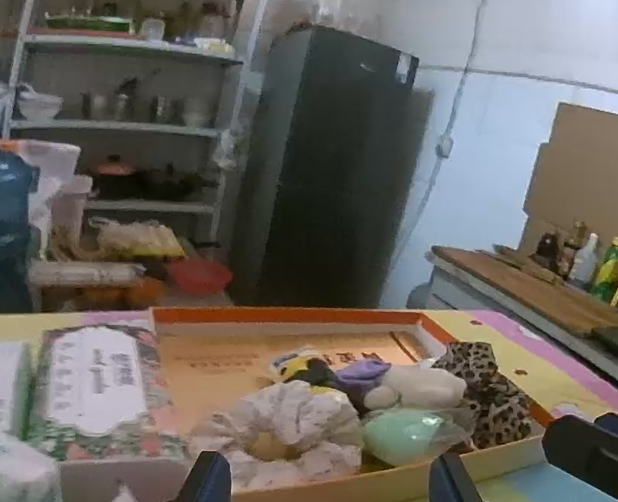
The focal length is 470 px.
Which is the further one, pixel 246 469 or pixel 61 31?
pixel 61 31

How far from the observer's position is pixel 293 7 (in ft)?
7.526

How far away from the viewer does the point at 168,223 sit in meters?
2.116

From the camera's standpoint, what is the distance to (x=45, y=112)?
1.680m

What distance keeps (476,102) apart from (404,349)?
72.80 inches

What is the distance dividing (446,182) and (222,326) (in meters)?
1.919

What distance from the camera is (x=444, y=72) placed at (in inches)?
86.29

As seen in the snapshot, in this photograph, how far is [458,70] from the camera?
2115 mm

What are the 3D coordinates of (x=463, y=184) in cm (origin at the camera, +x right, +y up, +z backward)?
(69.9, 32.1, -206.5)

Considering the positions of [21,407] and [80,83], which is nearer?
[21,407]

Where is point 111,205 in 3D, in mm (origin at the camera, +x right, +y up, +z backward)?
(-849, 223, -1902)

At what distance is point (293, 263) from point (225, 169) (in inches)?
21.07

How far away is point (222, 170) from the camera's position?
2.048 metres

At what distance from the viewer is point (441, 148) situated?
2194 mm

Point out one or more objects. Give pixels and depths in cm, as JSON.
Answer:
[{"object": "floral tissue box", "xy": [100, 391], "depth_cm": 22.7}, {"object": "cream plush", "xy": [419, 387], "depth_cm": 30.9}, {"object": "pale floral scrunchie", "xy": [282, 429], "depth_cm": 26.3}, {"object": "mint-green pouch", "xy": [408, 434], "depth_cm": 27.9}]

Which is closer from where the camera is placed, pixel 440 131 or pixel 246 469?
pixel 246 469

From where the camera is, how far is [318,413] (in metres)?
0.263

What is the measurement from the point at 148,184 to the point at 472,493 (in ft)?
6.832
